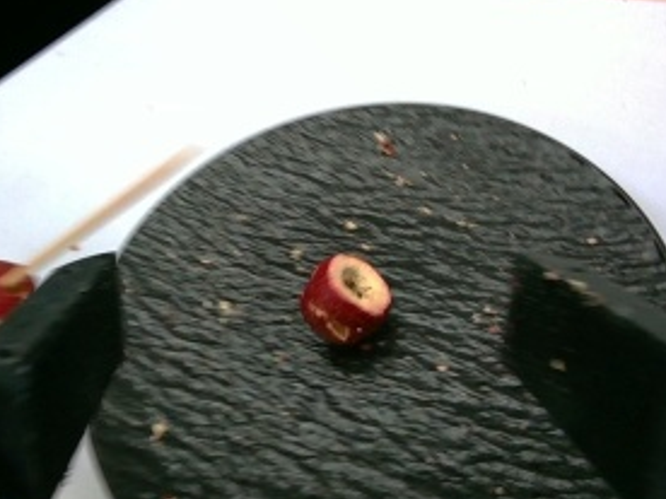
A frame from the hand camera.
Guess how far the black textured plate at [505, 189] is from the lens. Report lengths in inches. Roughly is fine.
8 inches, roughly.
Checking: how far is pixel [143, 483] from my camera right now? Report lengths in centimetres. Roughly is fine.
Somewhere near 17 centimetres.
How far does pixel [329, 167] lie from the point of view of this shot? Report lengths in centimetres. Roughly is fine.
The depth is 24 centimetres.
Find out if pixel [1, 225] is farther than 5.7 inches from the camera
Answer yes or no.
Yes
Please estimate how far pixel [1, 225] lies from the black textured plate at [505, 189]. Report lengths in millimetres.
The distance is about 283 millimetres.
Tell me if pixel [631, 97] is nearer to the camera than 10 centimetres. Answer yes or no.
No
